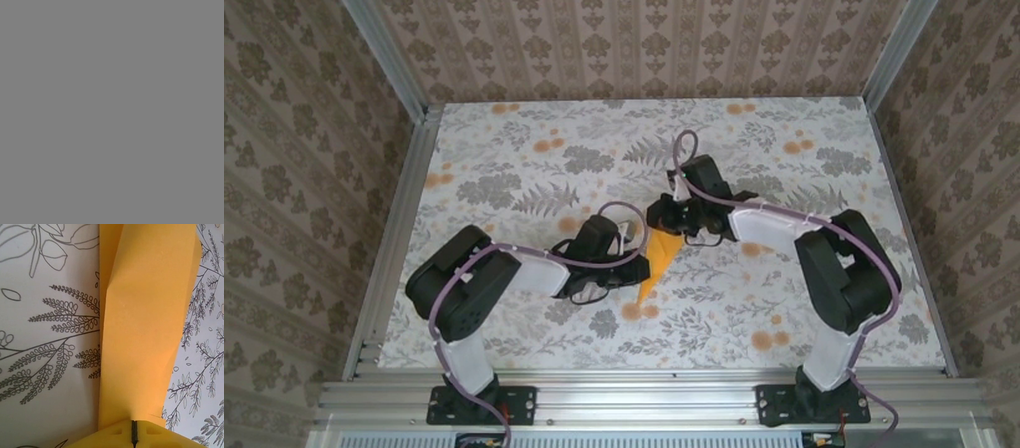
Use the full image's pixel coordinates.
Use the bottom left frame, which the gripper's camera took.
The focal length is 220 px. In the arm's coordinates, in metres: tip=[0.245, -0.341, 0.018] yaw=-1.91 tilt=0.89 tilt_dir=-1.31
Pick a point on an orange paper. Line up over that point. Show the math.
Orange paper: at (144, 330)
Where the gripper would land: (125, 427)
Gap right in the picture ≈ -0.001 m
Gap up in the picture ≈ 0.044 m
Picture right, in the arm's axes = (cos(yaw), sin(yaw)) = (cos(-1.91), sin(-1.91)) = (-0.333, -0.943)
Picture up, in the arm's axes = (-sin(yaw), cos(yaw)) = (0.943, -0.333)
Move = gap right * picture right + gap up * picture up = -0.001 * (-0.333, -0.943) + 0.044 * (0.943, -0.333) = (0.042, -0.014) m
New position = tip + move = (0.245, -0.341) + (0.042, -0.014) = (0.287, -0.355) m
Length of the move = sqrt(0.042^2 + (-0.014)^2) = 0.044 m
Lined up before the move (within 0.02 m)? 0.044 >= 0.02, so no
